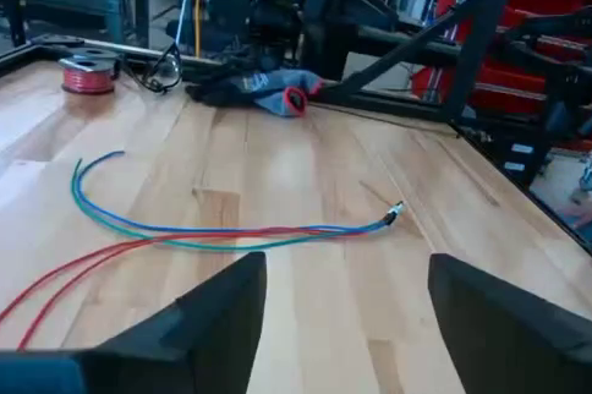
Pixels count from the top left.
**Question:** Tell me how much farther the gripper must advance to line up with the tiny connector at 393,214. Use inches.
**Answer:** About 11.3 in along the axis.

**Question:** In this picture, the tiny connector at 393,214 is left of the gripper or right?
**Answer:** The tiny connector at 393,214? right.

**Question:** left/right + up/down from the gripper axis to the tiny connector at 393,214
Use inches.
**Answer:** Move 2.8 in to the right and 4.0 in down.

